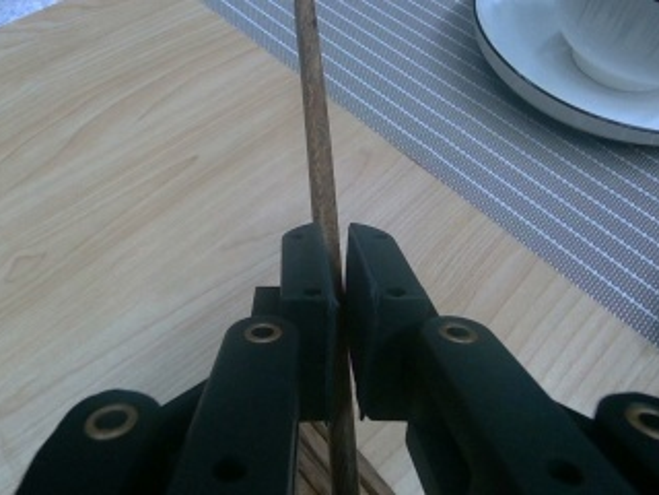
Operator: Range to point x=246, y=277?
A. 20.7 cm
B. 11.6 cm
C. 6.5 cm
Robot: A.
Operator: What's the as-the-crow-flies distance from point x=79, y=161 to point x=184, y=269?
A. 2.8 cm
B. 5.2 cm
C. 17.4 cm
D. 9.5 cm
Robot: D.
Operator: Point x=571, y=269 is how far from point x=120, y=316?
A. 21.2 cm
B. 10.3 cm
Robot: A.
